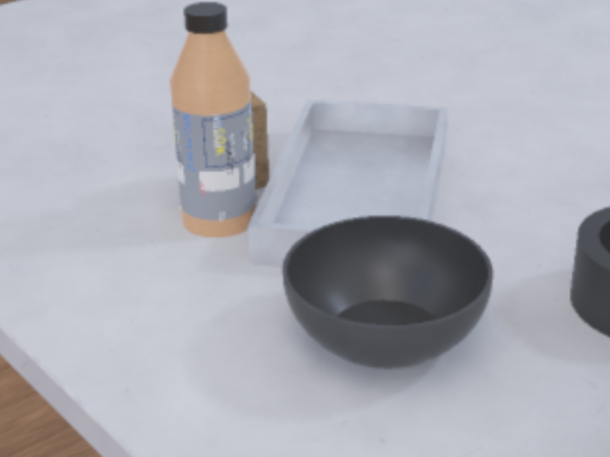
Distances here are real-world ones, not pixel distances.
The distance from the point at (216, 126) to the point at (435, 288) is 19 centimetres.
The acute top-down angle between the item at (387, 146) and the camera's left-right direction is 79°.
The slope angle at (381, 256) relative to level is 61°.
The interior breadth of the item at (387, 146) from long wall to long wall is 11 centimetres.
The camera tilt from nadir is 60°.
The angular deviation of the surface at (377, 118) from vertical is 0°.
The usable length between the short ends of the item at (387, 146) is 21 centimetres.
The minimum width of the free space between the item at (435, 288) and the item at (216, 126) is 10 centimetres.
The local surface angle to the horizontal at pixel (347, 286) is 46°.
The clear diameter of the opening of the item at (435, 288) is 12 centimetres.
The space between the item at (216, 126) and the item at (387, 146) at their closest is 1 centimetre.
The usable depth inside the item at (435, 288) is 5 centimetres.
